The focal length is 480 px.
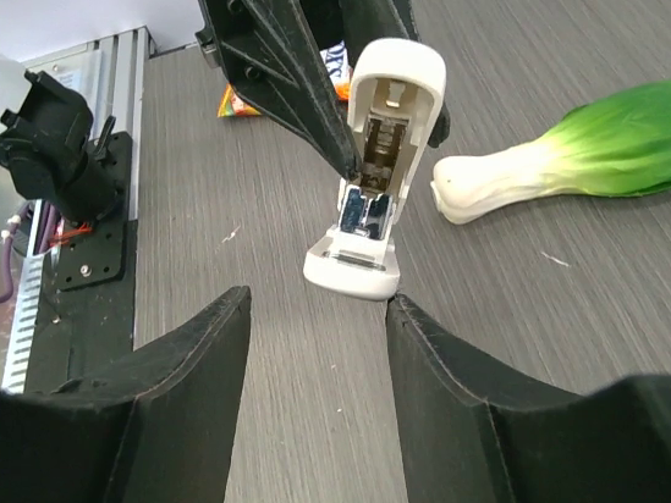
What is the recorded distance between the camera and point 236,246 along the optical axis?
459mm

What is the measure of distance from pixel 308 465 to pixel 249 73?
27.8 centimetres

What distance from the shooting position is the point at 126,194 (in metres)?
0.51

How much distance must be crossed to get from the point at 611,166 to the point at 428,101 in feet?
0.95

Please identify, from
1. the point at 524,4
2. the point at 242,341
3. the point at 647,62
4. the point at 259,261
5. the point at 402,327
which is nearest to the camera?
the point at 402,327

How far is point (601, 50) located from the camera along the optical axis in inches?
19.57

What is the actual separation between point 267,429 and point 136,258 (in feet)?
0.73

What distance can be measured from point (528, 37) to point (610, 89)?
0.11 metres

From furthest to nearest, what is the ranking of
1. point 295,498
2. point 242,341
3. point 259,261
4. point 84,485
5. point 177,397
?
point 259,261 → point 295,498 → point 242,341 → point 177,397 → point 84,485

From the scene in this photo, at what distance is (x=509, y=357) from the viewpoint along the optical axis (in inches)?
14.40

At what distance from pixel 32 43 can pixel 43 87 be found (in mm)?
357

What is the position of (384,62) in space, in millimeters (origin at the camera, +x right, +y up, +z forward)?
(14, 55, 138)

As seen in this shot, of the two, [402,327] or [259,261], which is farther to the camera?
[259,261]

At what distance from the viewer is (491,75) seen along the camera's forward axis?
0.51 m

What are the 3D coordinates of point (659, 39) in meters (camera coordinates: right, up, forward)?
(0.333, 0.218, 0.490)

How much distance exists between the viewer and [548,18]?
0.53m

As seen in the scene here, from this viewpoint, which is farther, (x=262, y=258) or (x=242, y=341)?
(x=262, y=258)

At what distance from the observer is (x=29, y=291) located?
1.555ft

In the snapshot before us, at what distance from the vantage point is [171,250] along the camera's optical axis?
46.9 cm

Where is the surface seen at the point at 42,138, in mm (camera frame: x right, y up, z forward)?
(-242, 93, 385)

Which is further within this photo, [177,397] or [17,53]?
[17,53]

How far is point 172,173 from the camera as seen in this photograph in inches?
20.51

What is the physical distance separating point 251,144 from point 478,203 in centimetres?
25.8
